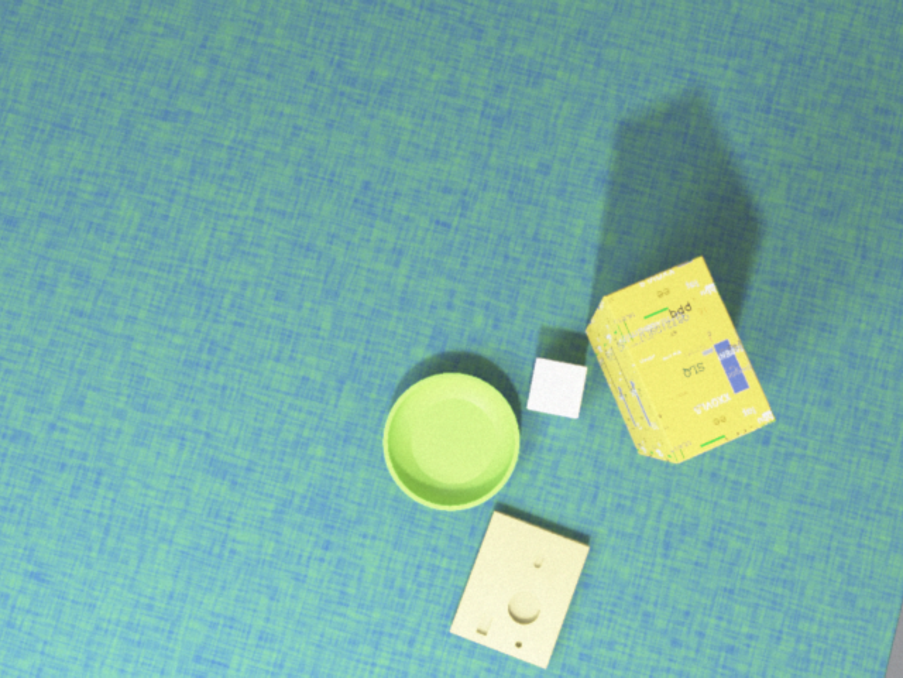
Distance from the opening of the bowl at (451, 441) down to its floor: 1.8 cm
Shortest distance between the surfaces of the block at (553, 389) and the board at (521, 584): 7.6 cm
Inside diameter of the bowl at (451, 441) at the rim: 8.9 cm
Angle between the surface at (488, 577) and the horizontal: 0°
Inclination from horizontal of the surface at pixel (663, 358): 0°
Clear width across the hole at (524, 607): 2.3 cm
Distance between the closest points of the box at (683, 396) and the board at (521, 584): 7.5 cm
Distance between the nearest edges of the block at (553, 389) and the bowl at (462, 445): 1.0 cm
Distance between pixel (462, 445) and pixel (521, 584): 10.6 cm
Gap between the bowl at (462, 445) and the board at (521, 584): 1.3 cm
